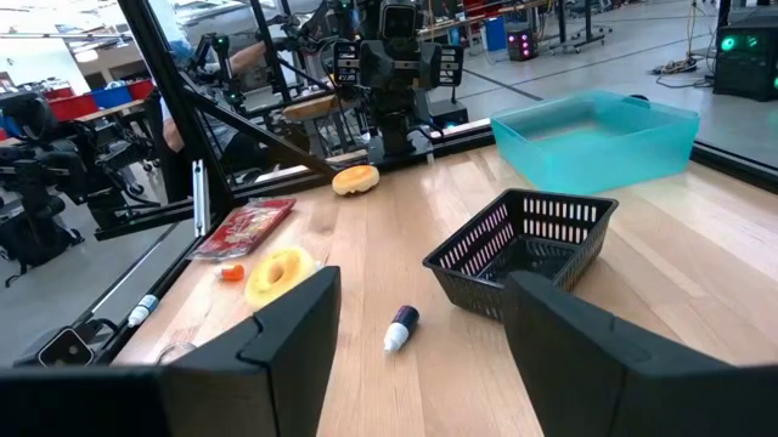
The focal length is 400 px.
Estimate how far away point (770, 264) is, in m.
0.315
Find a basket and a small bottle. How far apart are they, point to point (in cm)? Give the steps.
Basket: pixel (536, 232), depth ≈ 41.7 cm
Small bottle: pixel (406, 319), depth ≈ 33.9 cm
Offset across the image ≈ 15.9 cm
Depth offset = 41.7 - 33.9 = 7.8 cm
Total distance = sqrt(offset across the image^2 + depth offset^2) = sqrt(15.9^2 + 7.8^2) = 17.7 cm
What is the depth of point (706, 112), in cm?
279.2
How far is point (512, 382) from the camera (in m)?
0.276
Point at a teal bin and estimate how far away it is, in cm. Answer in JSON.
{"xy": [614, 151], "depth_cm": 43.8}
